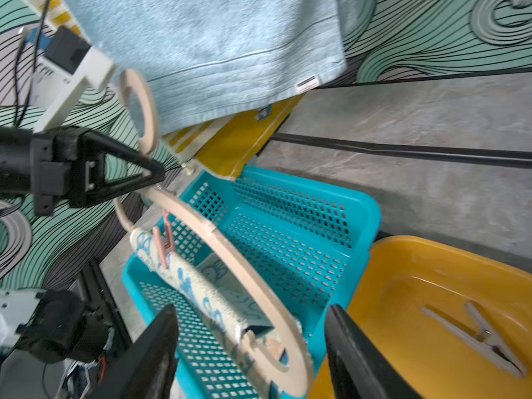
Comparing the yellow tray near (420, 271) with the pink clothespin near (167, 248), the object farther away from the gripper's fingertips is the yellow tray.
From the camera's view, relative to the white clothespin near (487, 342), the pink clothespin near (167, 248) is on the left.
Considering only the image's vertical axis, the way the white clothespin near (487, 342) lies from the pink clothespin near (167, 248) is down.
